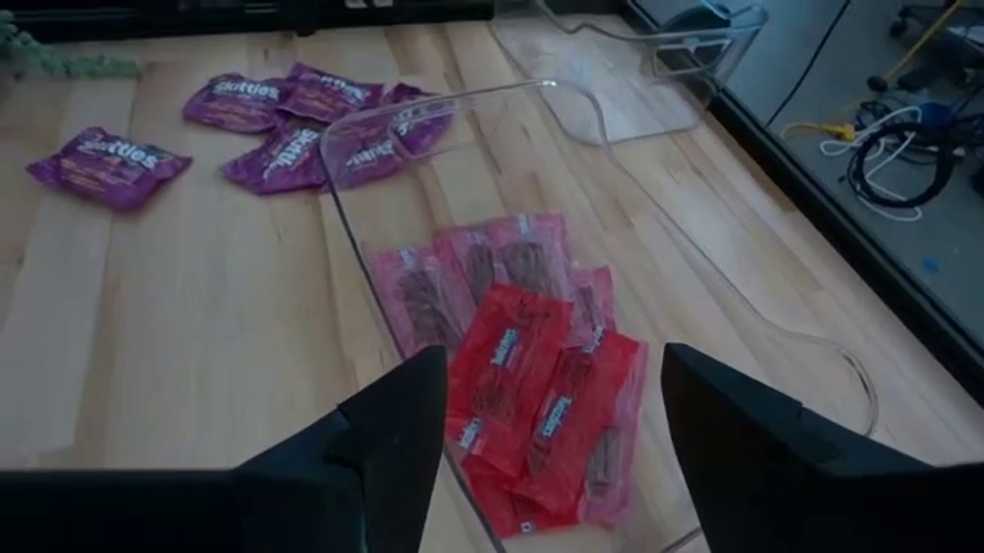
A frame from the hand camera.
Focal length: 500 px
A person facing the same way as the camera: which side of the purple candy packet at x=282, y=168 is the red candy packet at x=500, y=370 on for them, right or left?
right

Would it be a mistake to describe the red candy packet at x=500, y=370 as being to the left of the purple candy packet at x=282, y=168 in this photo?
yes

